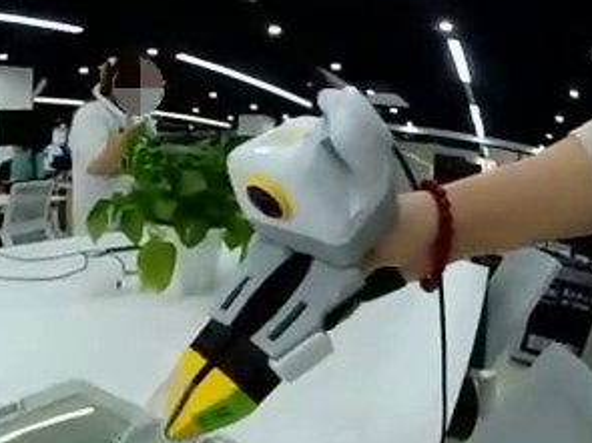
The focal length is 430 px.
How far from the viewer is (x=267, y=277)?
0.24 meters

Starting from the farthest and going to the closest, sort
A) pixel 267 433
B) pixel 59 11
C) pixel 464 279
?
1. pixel 59 11
2. pixel 464 279
3. pixel 267 433

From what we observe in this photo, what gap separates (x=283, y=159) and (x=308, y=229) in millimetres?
36

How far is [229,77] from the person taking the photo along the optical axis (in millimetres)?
5752

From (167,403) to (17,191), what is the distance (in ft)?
9.68

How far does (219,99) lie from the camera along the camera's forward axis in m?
5.77

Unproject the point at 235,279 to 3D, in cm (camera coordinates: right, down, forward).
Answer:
(-3.6, 3.5, 25.0)

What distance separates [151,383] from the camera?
40.6 centimetres

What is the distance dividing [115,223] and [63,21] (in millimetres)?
4392

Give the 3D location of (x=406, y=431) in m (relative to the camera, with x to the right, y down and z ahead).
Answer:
(0.123, 0.204, 0.385)

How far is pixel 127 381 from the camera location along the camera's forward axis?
40.1 centimetres

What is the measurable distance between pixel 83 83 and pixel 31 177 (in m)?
2.60

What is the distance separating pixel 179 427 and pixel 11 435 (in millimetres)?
167

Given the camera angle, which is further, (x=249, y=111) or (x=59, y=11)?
(x=249, y=111)

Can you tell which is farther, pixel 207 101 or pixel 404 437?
pixel 207 101

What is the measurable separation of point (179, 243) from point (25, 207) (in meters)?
2.53

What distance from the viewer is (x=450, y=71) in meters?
5.09

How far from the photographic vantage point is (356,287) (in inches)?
8.40

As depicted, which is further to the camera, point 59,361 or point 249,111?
point 249,111

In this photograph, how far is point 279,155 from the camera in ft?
0.65

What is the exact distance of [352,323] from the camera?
27.82 inches

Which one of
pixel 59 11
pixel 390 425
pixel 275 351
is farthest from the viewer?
pixel 59 11

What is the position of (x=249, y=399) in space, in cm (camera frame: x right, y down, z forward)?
(-2.1, 8.8, 19.5)
